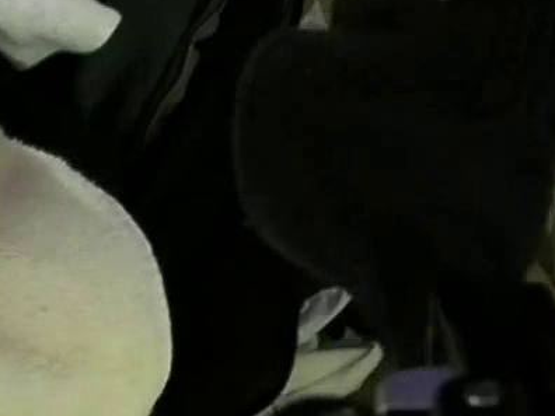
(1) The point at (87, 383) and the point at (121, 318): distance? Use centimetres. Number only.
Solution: 2.7
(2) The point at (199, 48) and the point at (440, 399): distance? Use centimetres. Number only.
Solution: 46.8
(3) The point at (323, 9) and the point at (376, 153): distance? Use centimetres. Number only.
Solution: 59.8
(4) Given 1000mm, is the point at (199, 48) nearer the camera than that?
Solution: Yes.
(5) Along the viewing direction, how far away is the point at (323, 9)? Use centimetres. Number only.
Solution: 75.1
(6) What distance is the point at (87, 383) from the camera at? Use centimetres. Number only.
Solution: 38.2
